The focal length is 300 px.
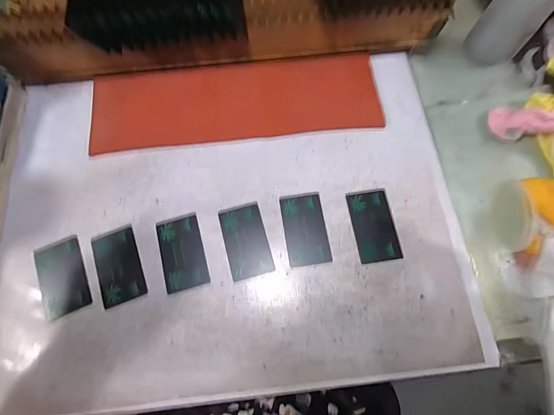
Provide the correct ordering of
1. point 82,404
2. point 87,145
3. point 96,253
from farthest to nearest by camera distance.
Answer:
1. point 87,145
2. point 96,253
3. point 82,404

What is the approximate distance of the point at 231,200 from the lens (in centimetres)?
36.6

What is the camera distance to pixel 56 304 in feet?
1.091

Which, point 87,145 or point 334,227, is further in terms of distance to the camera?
point 87,145

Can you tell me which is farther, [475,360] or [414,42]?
[414,42]

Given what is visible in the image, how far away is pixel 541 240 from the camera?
0.237 m

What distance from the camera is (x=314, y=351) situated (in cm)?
31.0

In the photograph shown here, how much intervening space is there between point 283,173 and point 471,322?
0.263m

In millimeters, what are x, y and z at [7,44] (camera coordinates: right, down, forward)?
(-332, -201, 367)

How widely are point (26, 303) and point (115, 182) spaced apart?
162 millimetres

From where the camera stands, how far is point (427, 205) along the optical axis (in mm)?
357

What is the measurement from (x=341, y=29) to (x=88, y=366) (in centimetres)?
49.2

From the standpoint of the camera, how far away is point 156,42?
35.5 cm

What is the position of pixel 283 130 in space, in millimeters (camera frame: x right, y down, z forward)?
(9, -117, 452)

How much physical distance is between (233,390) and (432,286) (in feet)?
0.776

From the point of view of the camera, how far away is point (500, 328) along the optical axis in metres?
0.315

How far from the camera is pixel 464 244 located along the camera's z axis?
0.342 meters

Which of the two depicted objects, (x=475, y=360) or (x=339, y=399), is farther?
(x=339, y=399)

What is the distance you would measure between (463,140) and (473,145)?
0.044 feet

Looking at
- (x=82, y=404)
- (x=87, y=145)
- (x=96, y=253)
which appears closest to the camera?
(x=82, y=404)

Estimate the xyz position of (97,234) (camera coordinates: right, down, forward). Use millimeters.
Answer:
(-214, 33, 356)

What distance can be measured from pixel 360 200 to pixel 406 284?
108mm

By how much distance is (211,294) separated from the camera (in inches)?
13.02
